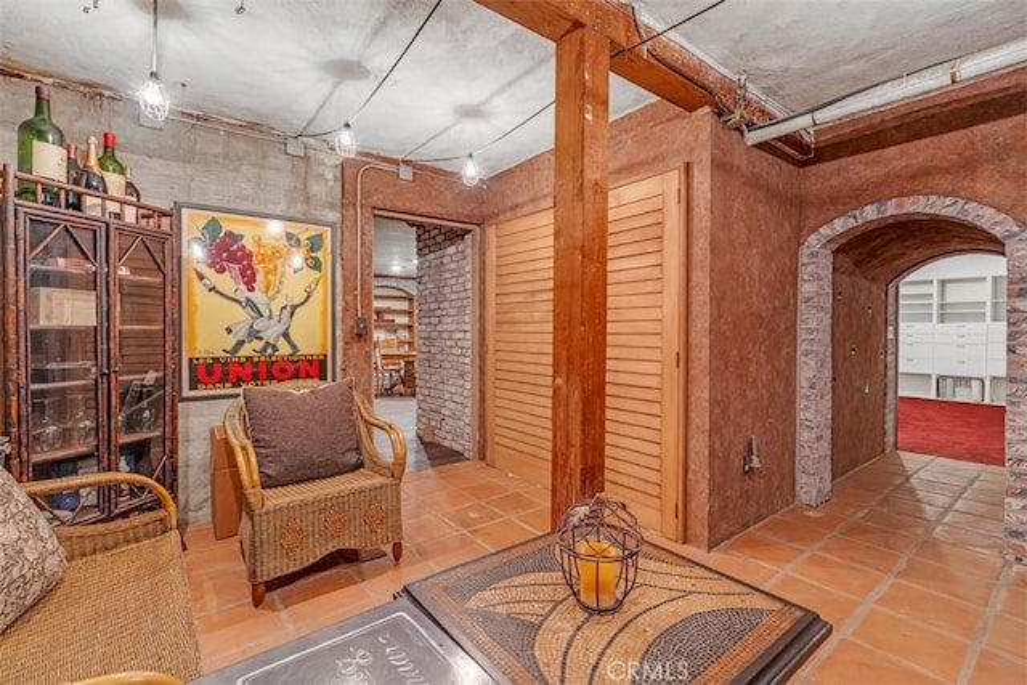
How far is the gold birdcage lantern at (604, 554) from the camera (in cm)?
114.6
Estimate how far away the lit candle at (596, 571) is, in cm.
110.6
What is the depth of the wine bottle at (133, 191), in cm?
261.7
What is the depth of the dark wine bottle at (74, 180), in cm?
226.4
